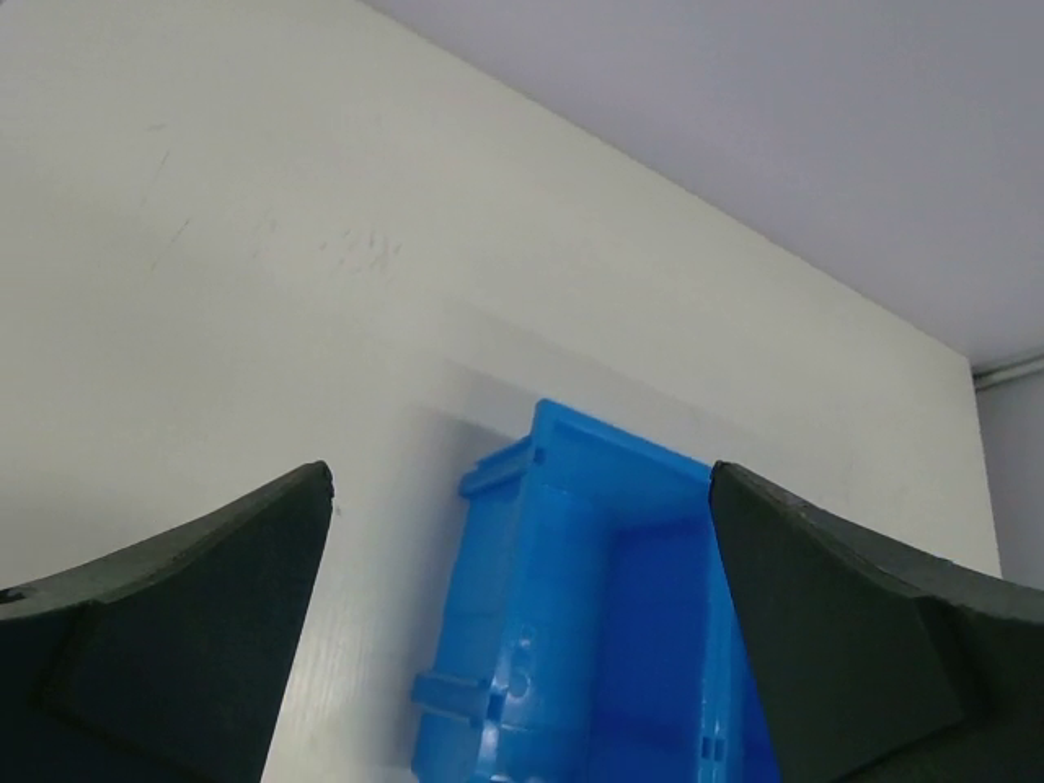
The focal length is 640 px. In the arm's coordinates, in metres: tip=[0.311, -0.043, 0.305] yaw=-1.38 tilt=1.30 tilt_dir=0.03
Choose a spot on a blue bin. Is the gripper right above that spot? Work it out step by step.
Blue bin: at (592, 659)
Where the gripper would land: (291, 581)
Error right in the picture: about 0.219 m
Error up in the picture: about -0.045 m
Picture right, in the arm's axes = (cos(yaw), sin(yaw)) = (cos(-1.38), sin(-1.38)) = (0.190, -0.982)
Picture up, in the arm's axes = (-sin(yaw), cos(yaw)) = (0.982, 0.190)
Move = error right * picture right + error up * picture up = 0.219 * (0.190, -0.982) + (-0.045) * (0.982, 0.190) = (-0.003, -0.224) m
New position = tip + move = (0.311, -0.043) + (-0.003, -0.224) = (0.308, -0.267) m
Distance to move = sqrt((-0.003)^2 + (-0.224)^2) = 0.224 m
Lined up (within 0.02 m)? 0.224 >= 0.02, so no
